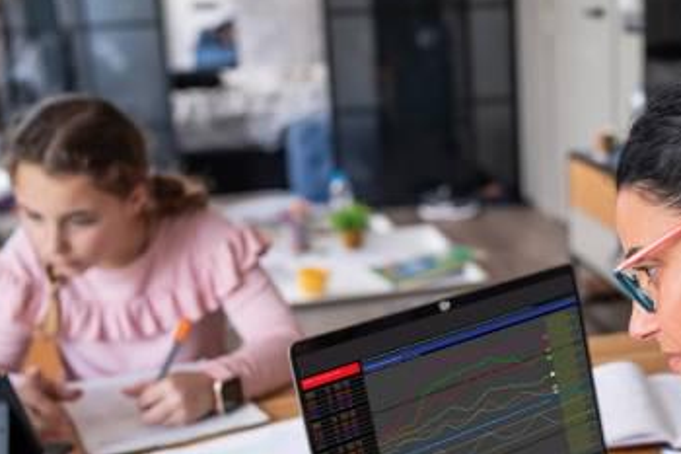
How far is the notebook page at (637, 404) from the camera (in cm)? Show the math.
Edges: (623, 360), (639, 446)
Real size ~ 11.1 cm
Size in the image = sqrt((639 - 623)**2 + (446 - 360)**2) = 87 px
Focal length ~ 1180 px
Depth = focal length * real size / size in the image = 1180 * 11.1 / 87 = 150.6 cm
